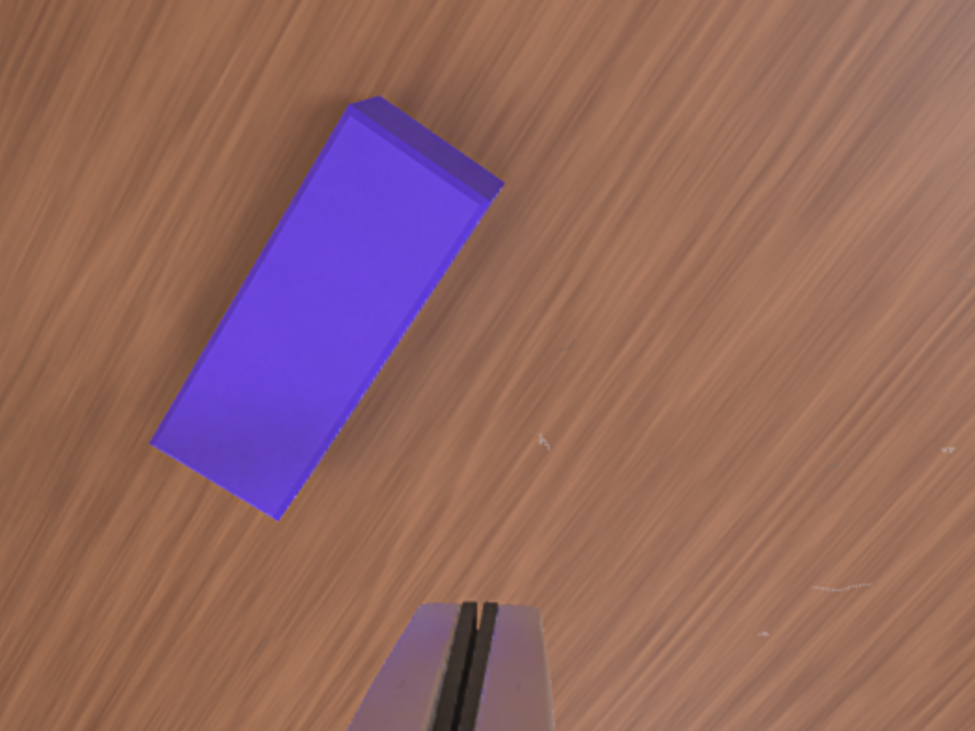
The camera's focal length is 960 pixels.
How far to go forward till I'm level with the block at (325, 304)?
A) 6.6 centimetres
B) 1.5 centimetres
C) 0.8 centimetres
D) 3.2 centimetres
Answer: A
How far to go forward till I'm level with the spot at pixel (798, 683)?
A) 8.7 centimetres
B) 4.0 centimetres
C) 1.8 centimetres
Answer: A
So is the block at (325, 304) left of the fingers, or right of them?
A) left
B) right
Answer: A
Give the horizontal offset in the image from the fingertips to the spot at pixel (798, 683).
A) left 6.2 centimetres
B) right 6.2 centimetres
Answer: B
